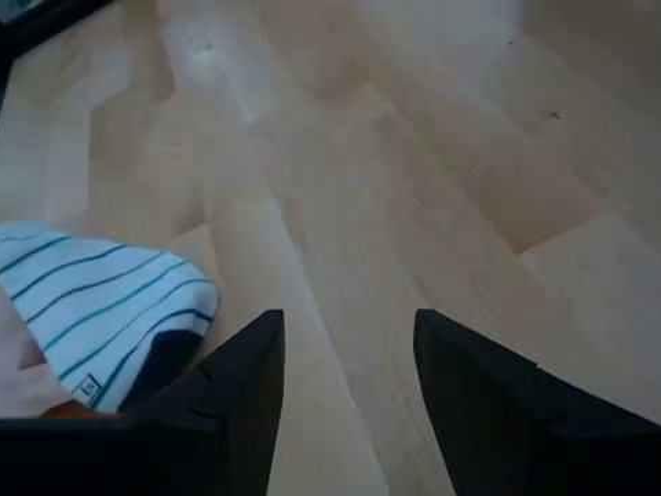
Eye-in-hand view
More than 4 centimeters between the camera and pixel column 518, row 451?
Yes.
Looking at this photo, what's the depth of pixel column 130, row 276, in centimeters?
Around 23.5 centimeters.
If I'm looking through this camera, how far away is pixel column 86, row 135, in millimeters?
Around 372 millimeters.
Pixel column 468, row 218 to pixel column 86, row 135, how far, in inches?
Around 12.9 inches.
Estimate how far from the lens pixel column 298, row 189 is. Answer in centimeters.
Around 25.4 centimeters.
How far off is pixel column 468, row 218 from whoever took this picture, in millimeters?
Around 209 millimeters.
